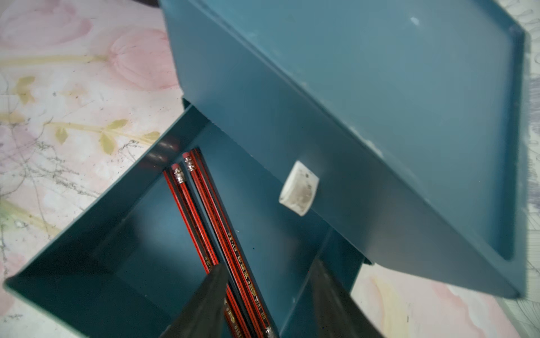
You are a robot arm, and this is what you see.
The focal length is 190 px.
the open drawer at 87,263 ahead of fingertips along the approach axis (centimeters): 3.8
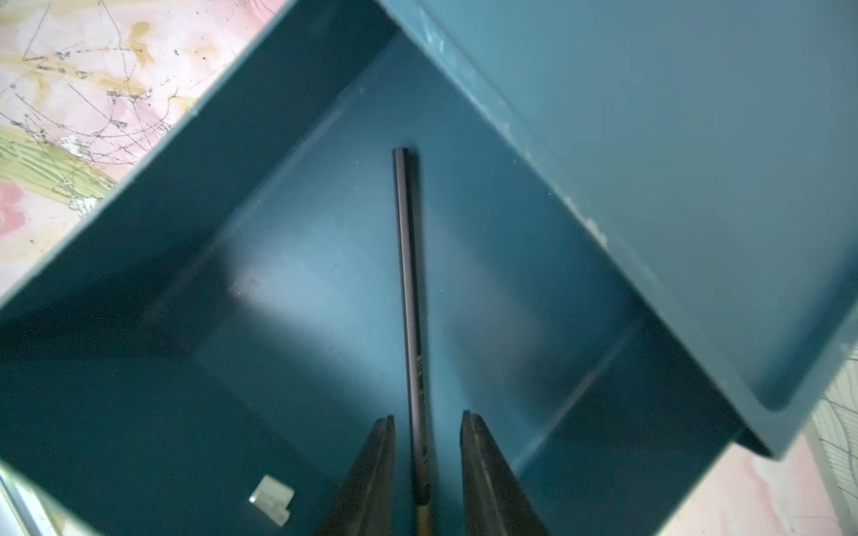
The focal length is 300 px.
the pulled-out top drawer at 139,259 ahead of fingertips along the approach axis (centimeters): 3.0
